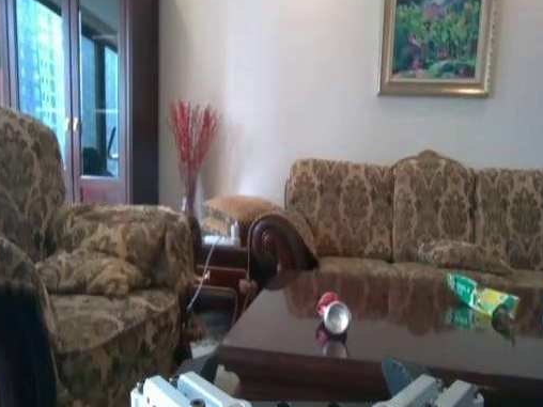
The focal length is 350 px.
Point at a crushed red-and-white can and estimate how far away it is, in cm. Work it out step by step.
Pixel: (335, 313)
Edges: (323, 318), (346, 306)
Apparent span = sqrt((346 - 323)^2 + (318 - 306)^2) = 26 px
True span ≈ 5.5 cm
Depth = focal length * true span / apparent span = 350 * 5.5 / 26 = 74.0 cm
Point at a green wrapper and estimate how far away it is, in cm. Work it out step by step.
Pixel: (484, 300)
Edges: (447, 284), (515, 311)
Apparent span = sqrt((515 - 447)^2 + (311 - 284)^2) = 73 px
True span ≈ 21.9 cm
Depth = focal length * true span / apparent span = 350 * 21.9 / 73 = 105.0 cm
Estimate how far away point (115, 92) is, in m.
2.545
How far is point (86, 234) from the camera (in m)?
1.372
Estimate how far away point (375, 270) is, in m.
1.891
